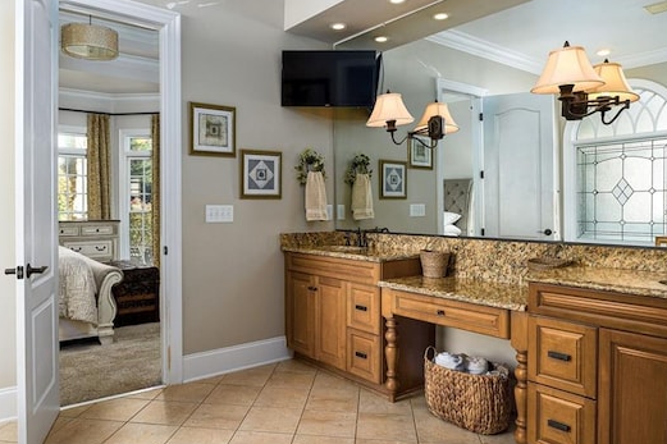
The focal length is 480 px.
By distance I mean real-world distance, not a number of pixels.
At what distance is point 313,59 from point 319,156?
75 cm

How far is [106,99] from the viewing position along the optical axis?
6.95m

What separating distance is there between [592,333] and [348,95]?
230 centimetres

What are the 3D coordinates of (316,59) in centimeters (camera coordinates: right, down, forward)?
(-13, -124, 359)

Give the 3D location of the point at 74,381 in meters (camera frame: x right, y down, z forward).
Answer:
(-1.76, 1.09, 3.15)

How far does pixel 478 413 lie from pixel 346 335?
95 centimetres

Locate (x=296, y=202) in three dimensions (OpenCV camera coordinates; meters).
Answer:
(-0.30, -0.15, 3.75)

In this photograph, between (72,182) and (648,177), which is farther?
(72,182)

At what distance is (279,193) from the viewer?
3635 mm

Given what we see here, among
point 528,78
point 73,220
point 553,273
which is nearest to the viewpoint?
point 553,273

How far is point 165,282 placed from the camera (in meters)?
3.11

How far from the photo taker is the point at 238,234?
344 cm

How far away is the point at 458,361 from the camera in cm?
269

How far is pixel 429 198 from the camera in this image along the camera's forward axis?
3309mm

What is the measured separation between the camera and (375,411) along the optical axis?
278 centimetres

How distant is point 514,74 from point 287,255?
1.99 meters

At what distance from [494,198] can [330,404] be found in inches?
62.2

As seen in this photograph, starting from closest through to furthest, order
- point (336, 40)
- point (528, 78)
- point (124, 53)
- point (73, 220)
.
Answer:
point (528, 78) < point (336, 40) < point (124, 53) < point (73, 220)

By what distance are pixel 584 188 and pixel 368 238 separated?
1585mm

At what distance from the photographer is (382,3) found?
313 cm

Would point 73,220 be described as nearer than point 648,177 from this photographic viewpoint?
No

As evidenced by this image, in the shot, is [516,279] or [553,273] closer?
[553,273]

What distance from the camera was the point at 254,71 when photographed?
3.49 meters
